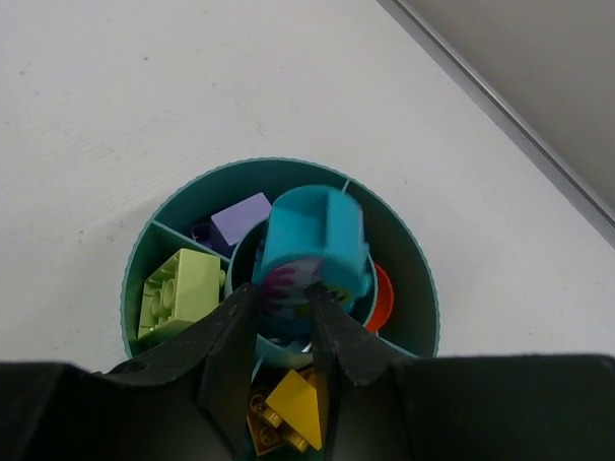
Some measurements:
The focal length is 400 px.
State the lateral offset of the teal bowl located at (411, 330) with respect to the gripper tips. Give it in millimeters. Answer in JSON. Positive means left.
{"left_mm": -67}
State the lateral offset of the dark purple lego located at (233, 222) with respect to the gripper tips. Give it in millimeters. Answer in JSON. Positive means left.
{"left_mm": 26}
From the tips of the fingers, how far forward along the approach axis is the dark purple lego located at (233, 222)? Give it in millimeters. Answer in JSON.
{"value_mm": 57}
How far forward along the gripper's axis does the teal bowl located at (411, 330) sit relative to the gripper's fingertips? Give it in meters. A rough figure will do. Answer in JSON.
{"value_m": 0.02}
